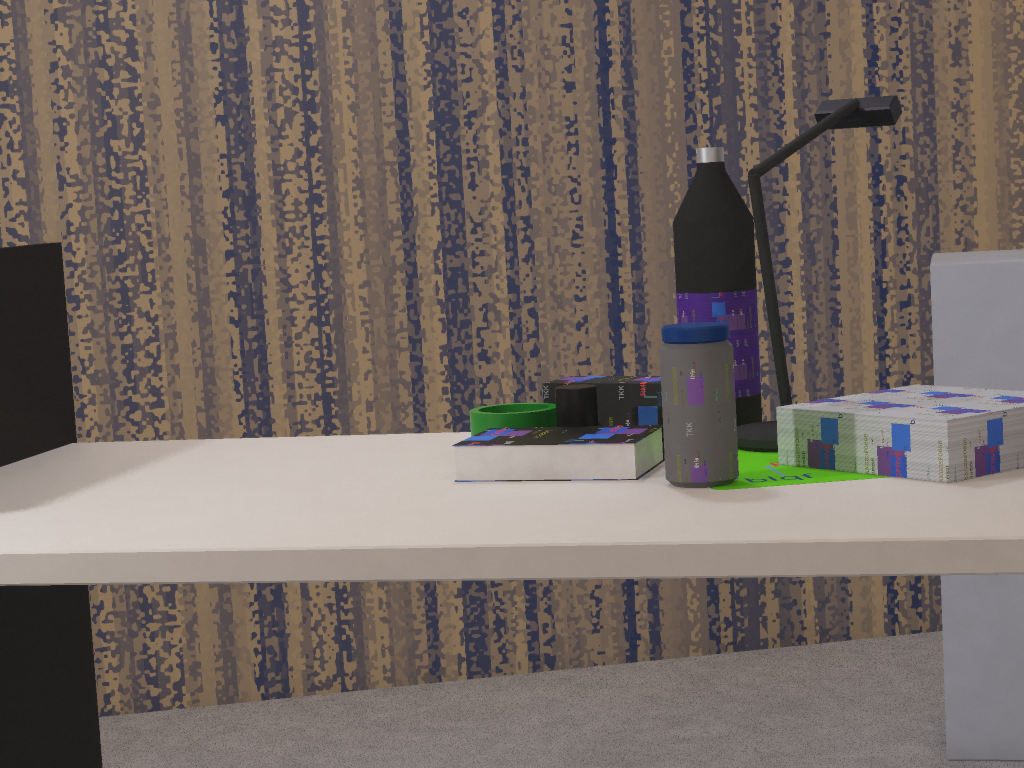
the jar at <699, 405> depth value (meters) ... 1.83
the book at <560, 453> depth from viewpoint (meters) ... 1.93
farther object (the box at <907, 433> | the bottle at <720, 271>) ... bottle
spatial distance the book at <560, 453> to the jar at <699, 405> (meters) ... 0.17
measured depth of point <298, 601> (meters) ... 4.39
